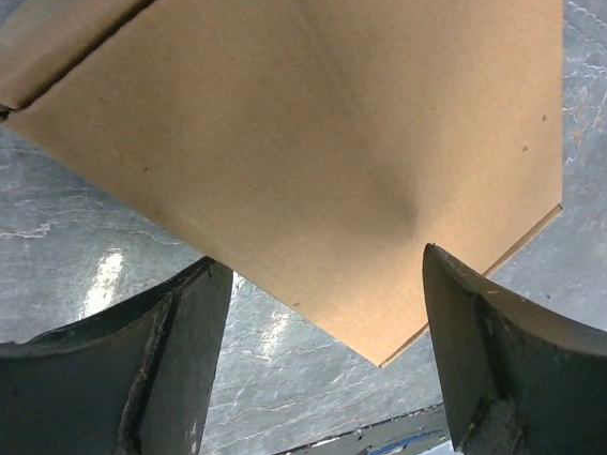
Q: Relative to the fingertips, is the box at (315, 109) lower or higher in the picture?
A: higher
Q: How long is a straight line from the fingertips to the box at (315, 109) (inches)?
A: 2.6 in
